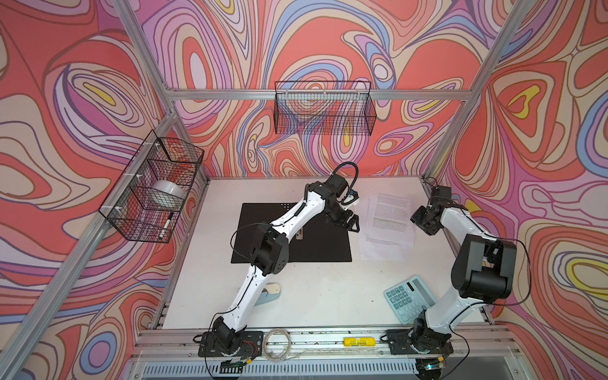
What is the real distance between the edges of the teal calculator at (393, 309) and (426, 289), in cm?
13.9
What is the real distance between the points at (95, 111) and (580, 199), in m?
1.266
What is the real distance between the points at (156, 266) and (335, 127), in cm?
92.6
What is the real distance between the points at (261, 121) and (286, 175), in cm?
33.2
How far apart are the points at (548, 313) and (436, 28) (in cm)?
93.3
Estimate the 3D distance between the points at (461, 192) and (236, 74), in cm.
104.8
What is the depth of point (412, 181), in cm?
125.1
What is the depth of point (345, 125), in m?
1.059
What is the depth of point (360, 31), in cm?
79.8
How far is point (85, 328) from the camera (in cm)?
58.2
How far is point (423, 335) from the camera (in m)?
0.661
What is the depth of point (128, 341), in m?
0.711
